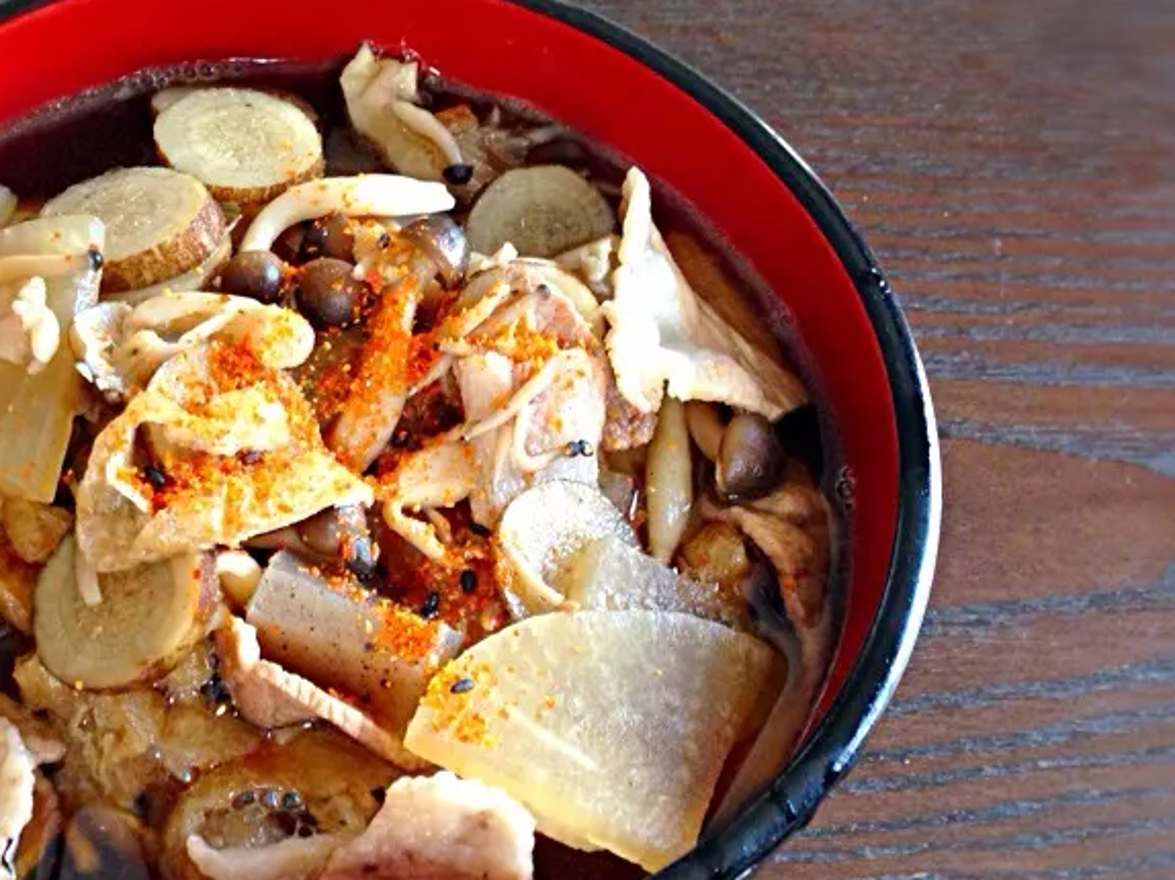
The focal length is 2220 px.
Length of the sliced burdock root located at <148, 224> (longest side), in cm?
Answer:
2.2
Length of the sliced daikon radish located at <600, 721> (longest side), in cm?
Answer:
3.8
